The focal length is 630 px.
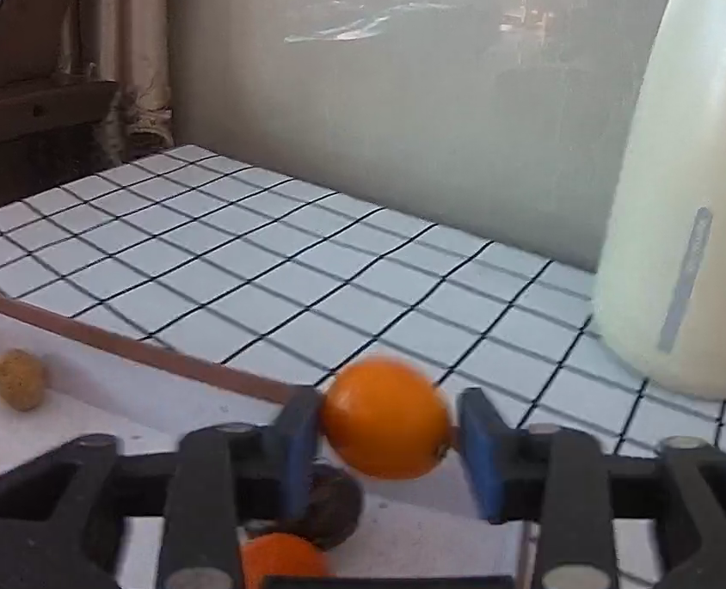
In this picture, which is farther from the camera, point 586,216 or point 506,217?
point 506,217

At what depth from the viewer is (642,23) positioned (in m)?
0.376

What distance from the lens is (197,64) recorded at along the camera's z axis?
0.627 m

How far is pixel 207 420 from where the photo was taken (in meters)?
0.252

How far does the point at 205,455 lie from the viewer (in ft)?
0.289

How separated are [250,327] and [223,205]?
171mm

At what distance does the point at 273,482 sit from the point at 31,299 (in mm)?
325

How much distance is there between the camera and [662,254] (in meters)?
0.292

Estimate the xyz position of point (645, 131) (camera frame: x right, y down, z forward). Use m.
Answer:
(0.144, -0.081, 0.296)

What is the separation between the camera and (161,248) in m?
0.425

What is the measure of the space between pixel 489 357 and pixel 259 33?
15.58 inches

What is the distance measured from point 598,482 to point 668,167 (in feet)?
0.817

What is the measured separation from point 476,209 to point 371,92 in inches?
5.26

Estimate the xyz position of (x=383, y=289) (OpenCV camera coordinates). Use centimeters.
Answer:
(1.2, -0.3, 39.7)

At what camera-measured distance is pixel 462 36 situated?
0.457 meters

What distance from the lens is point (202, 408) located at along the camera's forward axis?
0.822ft

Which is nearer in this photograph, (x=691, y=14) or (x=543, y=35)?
(x=691, y=14)

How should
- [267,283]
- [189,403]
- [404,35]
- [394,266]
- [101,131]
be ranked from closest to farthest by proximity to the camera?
[189,403] < [267,283] < [394,266] < [404,35] < [101,131]

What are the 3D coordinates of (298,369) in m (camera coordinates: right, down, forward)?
(-0.032, 0.038, 0.323)

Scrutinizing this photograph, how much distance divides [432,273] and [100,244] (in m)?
0.231

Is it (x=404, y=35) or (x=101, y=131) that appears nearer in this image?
(x=404, y=35)

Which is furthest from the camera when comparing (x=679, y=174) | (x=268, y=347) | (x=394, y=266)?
(x=394, y=266)

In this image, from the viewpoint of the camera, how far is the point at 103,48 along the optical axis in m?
0.604
